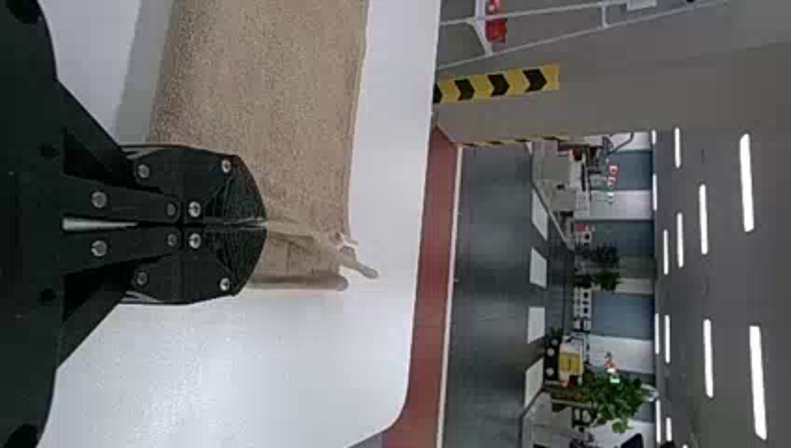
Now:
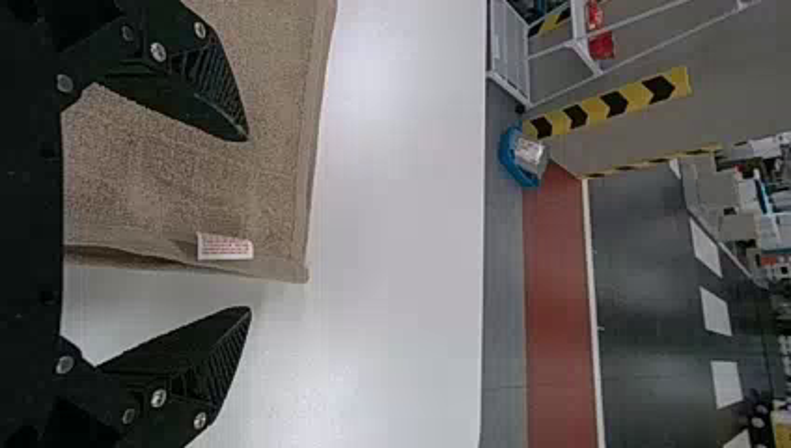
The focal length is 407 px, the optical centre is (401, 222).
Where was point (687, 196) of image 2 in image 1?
[534, 172]
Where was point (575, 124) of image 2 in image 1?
[463, 96]
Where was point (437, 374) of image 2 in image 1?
[387, 340]
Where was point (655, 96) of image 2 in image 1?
[531, 85]
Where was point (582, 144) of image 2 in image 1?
[466, 117]
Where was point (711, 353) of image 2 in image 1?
[530, 300]
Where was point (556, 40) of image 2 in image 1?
[461, 13]
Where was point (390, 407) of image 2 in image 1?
[358, 370]
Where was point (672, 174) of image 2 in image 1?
[526, 151]
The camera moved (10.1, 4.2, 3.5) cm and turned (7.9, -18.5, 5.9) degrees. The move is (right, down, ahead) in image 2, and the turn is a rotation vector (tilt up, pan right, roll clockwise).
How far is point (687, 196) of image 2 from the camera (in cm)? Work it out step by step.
Same point in image 1: (534, 172)
Lens distortion: small
Without the rotation = (534, 172) rotated by (-7.9, 18.5, -5.9) degrees = (696, 202)
Parallax in x = 696 - 687 = 9 px, too small to triangulate
Depth ~ 550.0 cm
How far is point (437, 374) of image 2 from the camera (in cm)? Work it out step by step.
Same point in image 1: (387, 340)
Lens distortion: small
Without the rotation = (387, 340) rotated by (-7.9, 18.5, -5.9) degrees = (542, 405)
Parallax in x = 542 - 437 = 105 px
Pixels from centre = 542 - 401 = 141 px
Depth = (focal length * move right - pixels from centre * move ahead) / parallax = (407 * 10.1 - 141 * 3.5) / 105 = (4110.7 - 493.5) / 105 = 3617.2 / 105 = 34.4 cm
